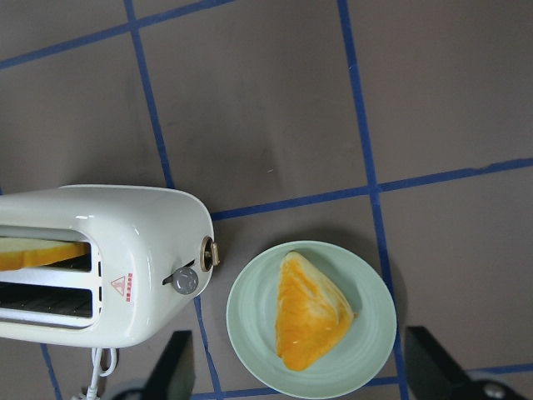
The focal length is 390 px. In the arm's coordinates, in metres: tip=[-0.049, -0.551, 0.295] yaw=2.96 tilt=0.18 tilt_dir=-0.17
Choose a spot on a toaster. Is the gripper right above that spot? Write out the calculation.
Toaster: at (106, 297)
Spot straight below the gripper: (324, 219)
Error right in the image ≈ -0.179 m
Error up in the image ≈ -0.041 m
Image right, in the arm's axes = (cos(yaw), sin(yaw)) = (cos(2.96), sin(2.96)) = (-0.984, 0.181)
Image up, in the arm's axes = (-sin(yaw), cos(yaw)) = (-0.181, -0.984)
Move = error right × image right + error up × image up = -0.179 × (-0.984, 0.181) + (-0.041) × (-0.181, -0.984) = (0.184, 0.008) m
Goal = tip + move = (-0.049, -0.551) + (0.184, 0.008) = (0.135, -0.543) m
Length of the move = √(0.184² + 0.008²) = 0.184 m
Lined up (within 0.02 m)? 0.184 ≥ 0.02, so no
